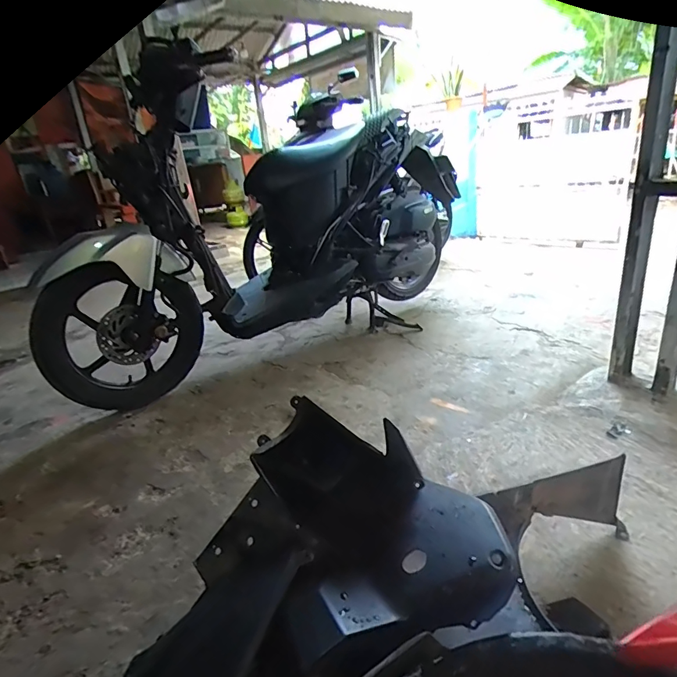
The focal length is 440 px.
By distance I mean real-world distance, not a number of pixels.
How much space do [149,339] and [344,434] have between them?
923mm

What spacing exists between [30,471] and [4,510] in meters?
0.118

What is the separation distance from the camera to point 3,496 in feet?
3.424

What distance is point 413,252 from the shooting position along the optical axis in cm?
186.9

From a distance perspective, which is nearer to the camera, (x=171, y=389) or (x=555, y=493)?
(x=555, y=493)

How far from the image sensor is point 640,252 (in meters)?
1.138

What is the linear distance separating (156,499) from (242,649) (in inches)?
26.76

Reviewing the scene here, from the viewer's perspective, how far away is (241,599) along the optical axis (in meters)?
0.483

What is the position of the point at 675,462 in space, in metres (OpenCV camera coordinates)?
(0.758, 0.278, 0.990)

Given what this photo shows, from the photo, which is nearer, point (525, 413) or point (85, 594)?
point (85, 594)

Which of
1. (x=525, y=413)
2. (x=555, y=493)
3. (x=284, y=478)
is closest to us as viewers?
(x=284, y=478)

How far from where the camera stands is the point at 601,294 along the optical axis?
2110mm

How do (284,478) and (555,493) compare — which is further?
(555,493)

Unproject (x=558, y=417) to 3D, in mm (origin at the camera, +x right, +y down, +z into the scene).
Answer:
(602, 216, 1207)

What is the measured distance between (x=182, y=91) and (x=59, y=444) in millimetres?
1078

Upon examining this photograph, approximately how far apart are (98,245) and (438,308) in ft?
4.886

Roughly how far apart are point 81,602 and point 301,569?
1.715 ft

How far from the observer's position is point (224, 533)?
1.833 ft

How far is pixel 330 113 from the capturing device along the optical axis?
2663mm

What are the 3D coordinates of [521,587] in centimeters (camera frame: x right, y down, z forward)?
(25.5, 34.7, 61.3)

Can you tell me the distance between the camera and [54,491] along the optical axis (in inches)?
42.87

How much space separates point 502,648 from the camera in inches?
15.95

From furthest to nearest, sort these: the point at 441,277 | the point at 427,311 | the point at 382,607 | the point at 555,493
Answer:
the point at 441,277, the point at 427,311, the point at 555,493, the point at 382,607
